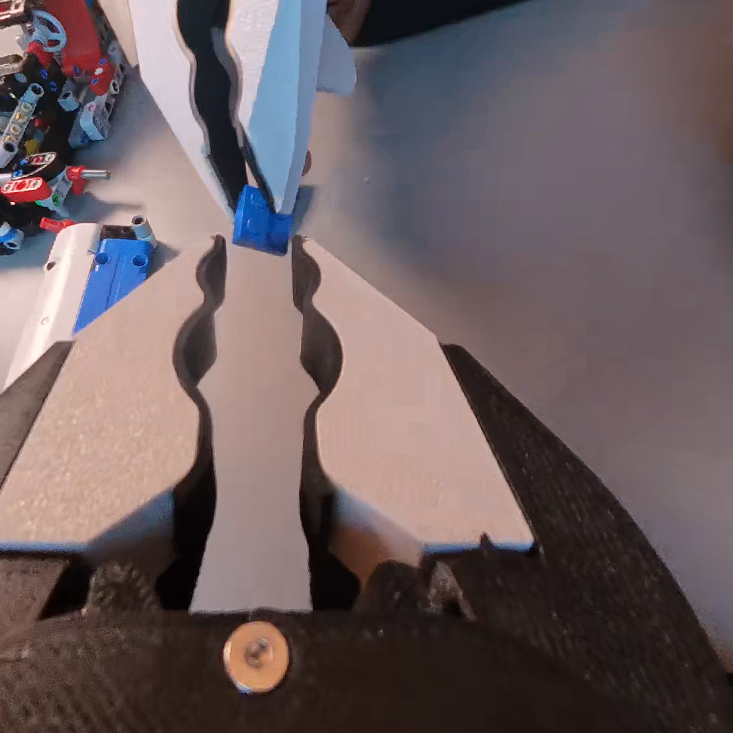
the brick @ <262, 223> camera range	14cm
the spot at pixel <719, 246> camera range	19cm
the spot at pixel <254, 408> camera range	19cm
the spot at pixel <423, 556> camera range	7cm
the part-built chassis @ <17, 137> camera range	22cm
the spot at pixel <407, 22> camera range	25cm
